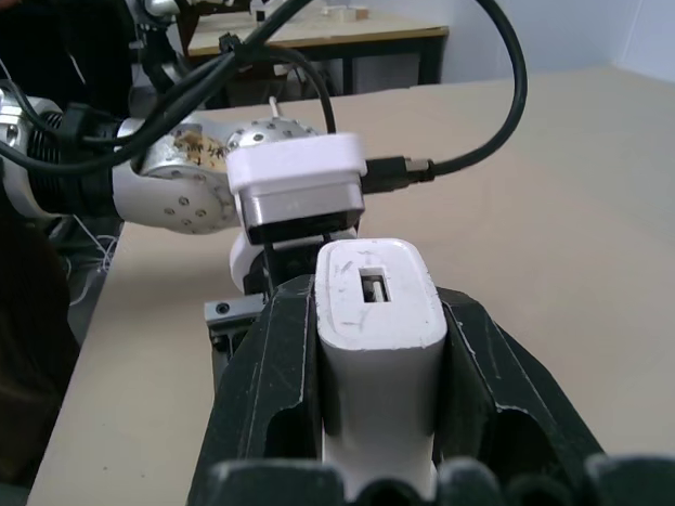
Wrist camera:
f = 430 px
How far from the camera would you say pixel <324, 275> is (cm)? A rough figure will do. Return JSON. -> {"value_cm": 8}
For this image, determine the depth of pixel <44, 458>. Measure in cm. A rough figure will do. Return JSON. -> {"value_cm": 20}
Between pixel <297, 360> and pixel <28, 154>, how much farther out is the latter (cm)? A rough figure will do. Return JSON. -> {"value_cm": 17}
